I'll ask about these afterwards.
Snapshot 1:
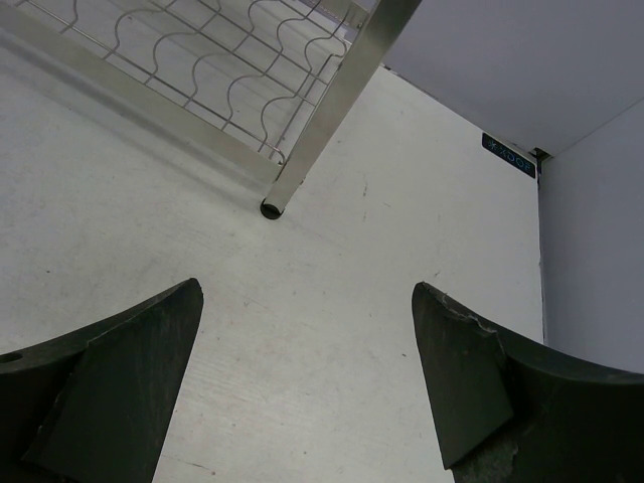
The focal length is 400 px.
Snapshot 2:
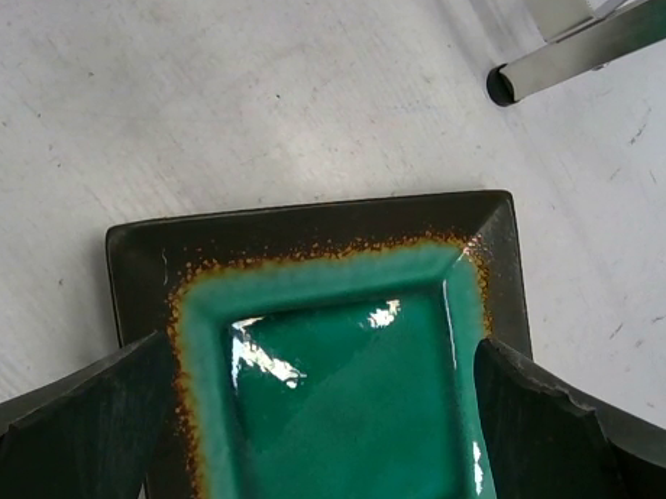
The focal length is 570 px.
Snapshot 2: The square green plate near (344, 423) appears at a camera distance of 26.7 cm.
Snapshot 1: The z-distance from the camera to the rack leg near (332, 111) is 28.1 cm.
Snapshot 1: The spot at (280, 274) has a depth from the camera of 37.4 cm.
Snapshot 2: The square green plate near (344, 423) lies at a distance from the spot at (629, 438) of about 20.0 cm.
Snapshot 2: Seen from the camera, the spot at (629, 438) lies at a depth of 7.9 cm.
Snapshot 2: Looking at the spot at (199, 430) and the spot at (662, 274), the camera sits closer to the spot at (199, 430).
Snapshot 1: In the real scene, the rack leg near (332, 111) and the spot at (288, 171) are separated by 7.4 cm, point to point.
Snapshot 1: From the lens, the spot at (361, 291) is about 40.4 cm away.
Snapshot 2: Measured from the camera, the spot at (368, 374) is 27.4 cm away.
